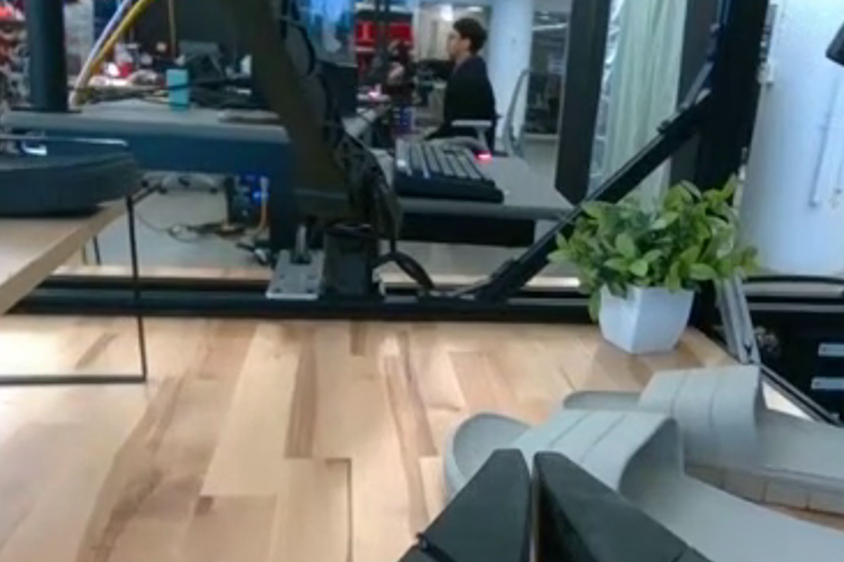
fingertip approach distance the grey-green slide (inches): 13
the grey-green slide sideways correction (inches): right by 7
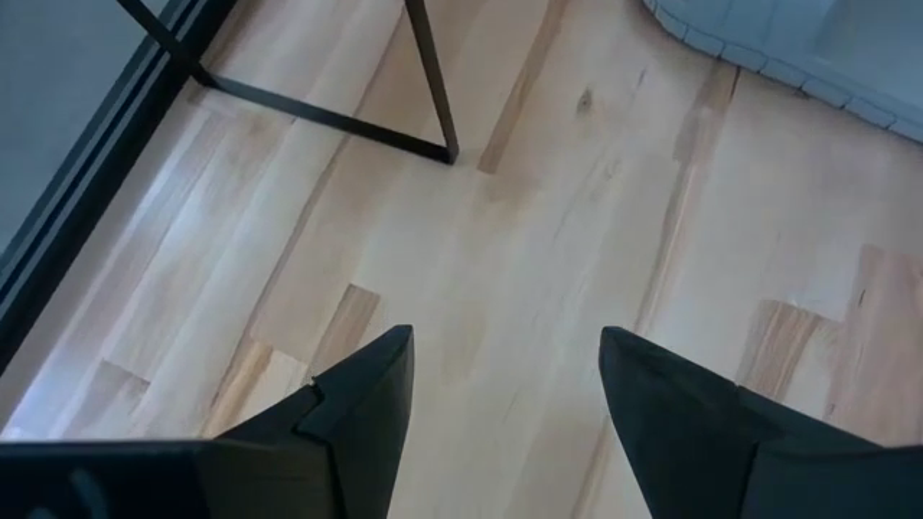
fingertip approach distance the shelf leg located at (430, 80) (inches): 6
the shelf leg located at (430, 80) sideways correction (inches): left by 1
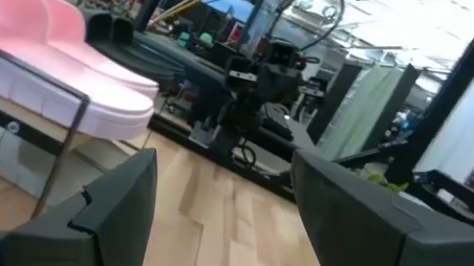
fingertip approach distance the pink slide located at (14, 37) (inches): 8
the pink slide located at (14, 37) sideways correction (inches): left by 7
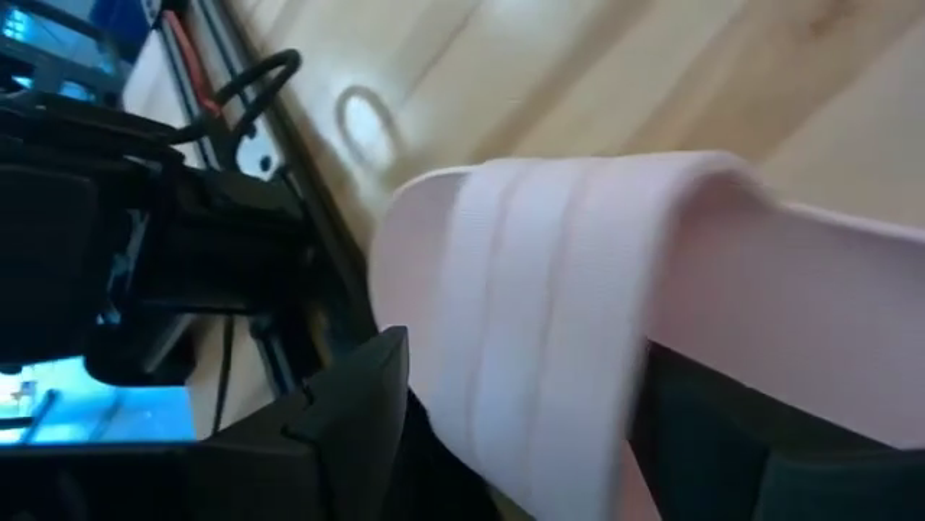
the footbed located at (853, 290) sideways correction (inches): right by 4
